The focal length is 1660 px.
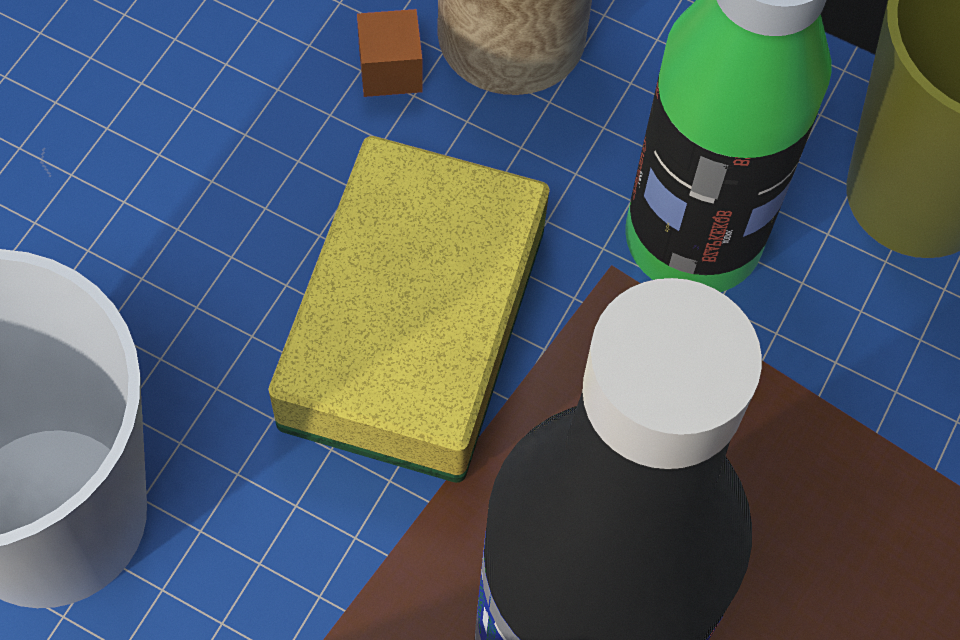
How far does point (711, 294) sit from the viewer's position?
29.6 cm

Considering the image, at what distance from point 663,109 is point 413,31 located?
124 millimetres

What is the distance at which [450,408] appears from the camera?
0.501 m

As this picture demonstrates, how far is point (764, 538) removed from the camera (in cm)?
51.9

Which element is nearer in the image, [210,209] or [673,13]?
[210,209]

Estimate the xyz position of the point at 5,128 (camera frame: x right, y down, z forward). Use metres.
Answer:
(-0.164, -0.066, 0.575)

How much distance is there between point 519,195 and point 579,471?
220mm

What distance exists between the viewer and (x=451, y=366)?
0.507 m

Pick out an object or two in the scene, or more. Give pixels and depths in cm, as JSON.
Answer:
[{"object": "block", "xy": [390, 52], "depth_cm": 56.8}]

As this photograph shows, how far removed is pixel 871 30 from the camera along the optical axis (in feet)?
3.457

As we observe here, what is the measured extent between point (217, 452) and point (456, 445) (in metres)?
0.082

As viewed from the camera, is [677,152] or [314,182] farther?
[314,182]

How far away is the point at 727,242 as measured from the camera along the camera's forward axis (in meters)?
0.522

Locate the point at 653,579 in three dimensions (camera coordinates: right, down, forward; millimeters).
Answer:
(36, 54, 343)

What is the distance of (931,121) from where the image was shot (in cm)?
48.4

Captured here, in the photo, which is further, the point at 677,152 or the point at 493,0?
the point at 493,0

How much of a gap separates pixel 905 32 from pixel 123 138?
264mm

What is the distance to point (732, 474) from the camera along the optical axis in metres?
0.362
